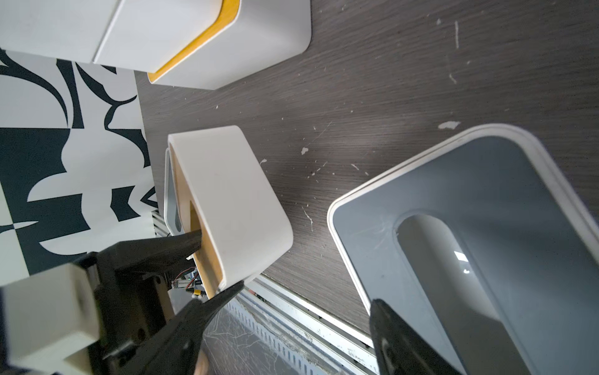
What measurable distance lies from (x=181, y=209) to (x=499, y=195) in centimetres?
22.5

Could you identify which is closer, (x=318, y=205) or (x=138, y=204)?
(x=318, y=205)

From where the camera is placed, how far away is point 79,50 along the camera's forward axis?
0.182 metres

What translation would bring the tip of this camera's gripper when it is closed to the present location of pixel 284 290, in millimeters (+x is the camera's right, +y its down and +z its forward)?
(-7, 99, 238)

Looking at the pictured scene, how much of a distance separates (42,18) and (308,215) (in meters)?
0.268

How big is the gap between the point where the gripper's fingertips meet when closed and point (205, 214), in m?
0.087

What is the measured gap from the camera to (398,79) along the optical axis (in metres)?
0.176

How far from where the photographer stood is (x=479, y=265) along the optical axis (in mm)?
115

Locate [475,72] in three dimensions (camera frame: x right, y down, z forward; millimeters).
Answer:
(129, -75, 144)

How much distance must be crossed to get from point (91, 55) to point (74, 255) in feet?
2.010

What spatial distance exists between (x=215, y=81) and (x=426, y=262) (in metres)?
0.307

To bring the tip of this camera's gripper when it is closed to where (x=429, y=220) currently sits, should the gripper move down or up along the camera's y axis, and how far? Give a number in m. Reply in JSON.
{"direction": "up", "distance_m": 0.033}

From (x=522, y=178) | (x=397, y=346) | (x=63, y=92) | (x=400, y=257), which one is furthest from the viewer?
(x=63, y=92)

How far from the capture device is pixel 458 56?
0.487 feet

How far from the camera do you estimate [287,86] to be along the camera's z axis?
0.255 m

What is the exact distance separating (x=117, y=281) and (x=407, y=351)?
0.633ft

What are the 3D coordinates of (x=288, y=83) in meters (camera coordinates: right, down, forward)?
(0.000, -0.119, 0.254)

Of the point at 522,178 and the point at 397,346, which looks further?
the point at 522,178

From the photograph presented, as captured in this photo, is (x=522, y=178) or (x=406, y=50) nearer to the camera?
(x=522, y=178)

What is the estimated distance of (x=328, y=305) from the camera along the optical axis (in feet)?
0.910

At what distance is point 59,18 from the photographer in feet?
0.455

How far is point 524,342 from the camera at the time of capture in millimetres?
109

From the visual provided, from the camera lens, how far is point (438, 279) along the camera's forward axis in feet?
0.434

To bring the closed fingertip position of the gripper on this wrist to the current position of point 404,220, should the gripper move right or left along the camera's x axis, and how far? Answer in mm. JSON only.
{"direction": "right", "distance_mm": 76}

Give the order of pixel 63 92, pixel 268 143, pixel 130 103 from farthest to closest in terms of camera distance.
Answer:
pixel 130 103 → pixel 63 92 → pixel 268 143

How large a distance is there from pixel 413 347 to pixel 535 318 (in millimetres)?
95

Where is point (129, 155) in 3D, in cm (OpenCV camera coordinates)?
(-48.2, -9.6, 63.8)
